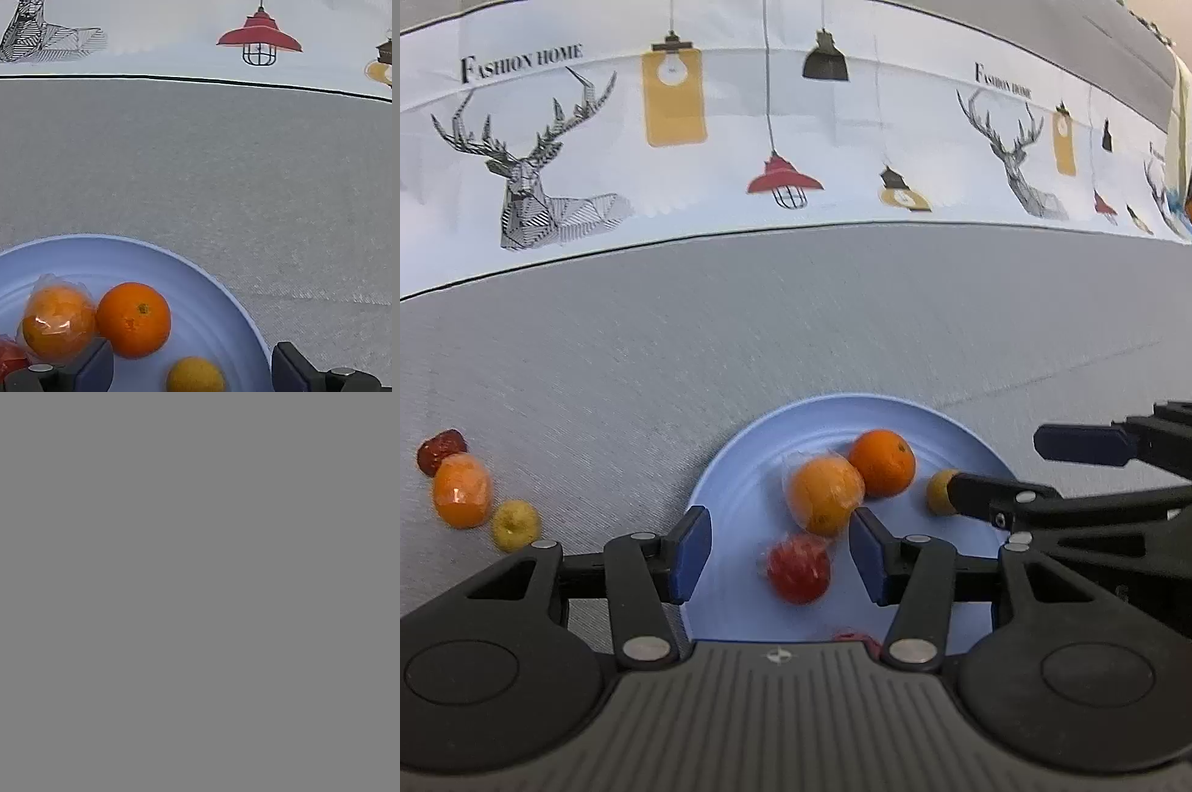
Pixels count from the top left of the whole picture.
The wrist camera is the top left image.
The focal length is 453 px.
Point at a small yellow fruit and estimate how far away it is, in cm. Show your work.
Pixel: (196, 383)
Endpoints: (165, 384), (226, 384)
Apparent size = 226 - 165 = 61 px
Actual size: about 2.9 cm
Distance = focal length * actual size / apparent size = 453 * 2.9 / 61 = 21.5 cm
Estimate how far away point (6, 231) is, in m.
0.286
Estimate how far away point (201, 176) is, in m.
0.313
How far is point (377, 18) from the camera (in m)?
0.399
